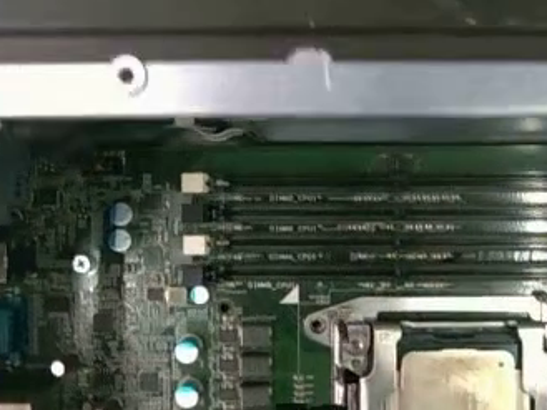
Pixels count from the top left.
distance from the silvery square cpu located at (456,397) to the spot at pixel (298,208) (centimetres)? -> 8.3 cm
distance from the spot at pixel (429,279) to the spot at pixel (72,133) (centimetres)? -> 12.8 cm
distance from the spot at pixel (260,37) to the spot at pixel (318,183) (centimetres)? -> 14.9 cm
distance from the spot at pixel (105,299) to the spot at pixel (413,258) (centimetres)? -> 10.8 cm
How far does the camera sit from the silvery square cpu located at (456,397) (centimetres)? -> 22.4 cm
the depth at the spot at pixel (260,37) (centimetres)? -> 8.1 cm
